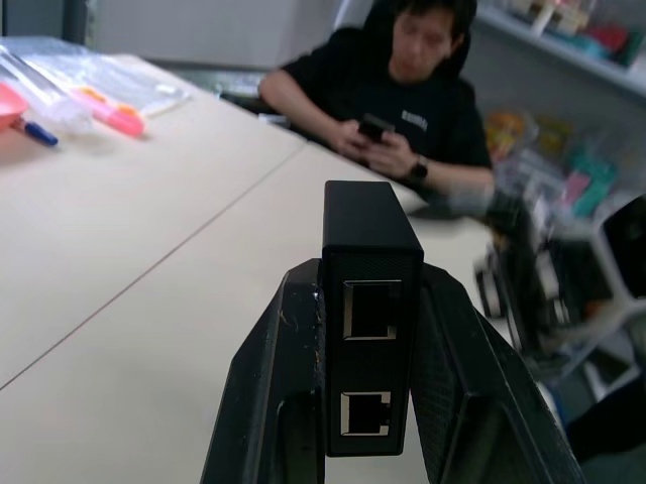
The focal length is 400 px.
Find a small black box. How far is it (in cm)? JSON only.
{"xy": [373, 254], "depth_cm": 7.7}
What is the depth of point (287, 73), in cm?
100.7
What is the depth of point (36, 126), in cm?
41.4
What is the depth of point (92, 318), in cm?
26.8
